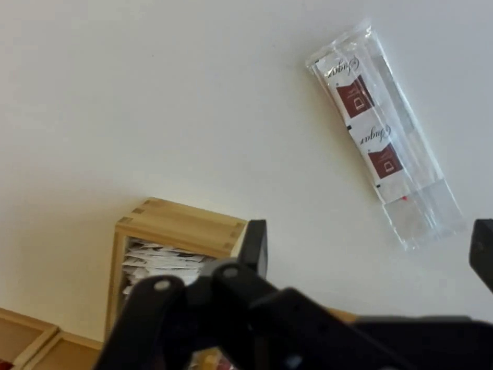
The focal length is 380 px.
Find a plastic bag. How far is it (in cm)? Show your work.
Position in the image: (349, 66)
Endpoints: (336, 40), (435, 239)
Apparent span = sqrt((435 - 336)^2 + (239 - 40)^2) = 222 px
Real span ≈ 18.8 cm
Depth = focal length * real span / apparent span = 380 * 18.8 / 222 = 32.2 cm
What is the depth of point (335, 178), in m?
0.328
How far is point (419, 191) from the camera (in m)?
0.323
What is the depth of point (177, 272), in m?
0.290
